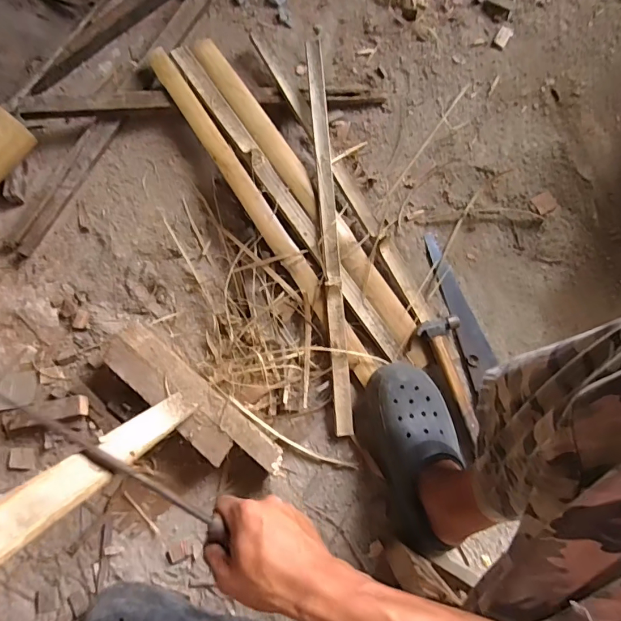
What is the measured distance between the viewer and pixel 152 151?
0.777m

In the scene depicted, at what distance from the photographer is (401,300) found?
2.462 feet

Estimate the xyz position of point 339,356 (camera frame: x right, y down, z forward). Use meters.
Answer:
(0.046, 0.073, 0.699)

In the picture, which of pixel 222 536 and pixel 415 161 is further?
pixel 415 161

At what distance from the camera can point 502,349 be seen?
75.2 cm

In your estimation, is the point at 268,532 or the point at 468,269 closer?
the point at 268,532

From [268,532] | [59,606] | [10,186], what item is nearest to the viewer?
[268,532]

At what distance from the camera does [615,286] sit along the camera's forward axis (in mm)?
773

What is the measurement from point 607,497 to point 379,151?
677mm

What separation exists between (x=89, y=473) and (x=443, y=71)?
0.900 metres

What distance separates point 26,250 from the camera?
28.51 inches

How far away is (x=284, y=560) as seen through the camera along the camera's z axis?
0.350 m

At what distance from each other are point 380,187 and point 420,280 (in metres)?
0.187

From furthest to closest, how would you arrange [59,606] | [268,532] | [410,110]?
1. [410,110]
2. [59,606]
3. [268,532]

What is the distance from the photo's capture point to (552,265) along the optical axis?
2.595 feet

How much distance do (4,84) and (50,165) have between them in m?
0.151

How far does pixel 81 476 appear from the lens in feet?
1.207

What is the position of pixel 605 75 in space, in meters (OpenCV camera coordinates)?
(0.578, -0.461, 0.862)

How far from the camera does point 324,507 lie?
684 millimetres

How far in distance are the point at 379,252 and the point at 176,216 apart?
0.360 meters

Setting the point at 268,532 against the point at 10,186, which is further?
the point at 10,186

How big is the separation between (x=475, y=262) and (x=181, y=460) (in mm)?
598

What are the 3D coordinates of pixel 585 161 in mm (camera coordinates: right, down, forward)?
(510, -276, 818)
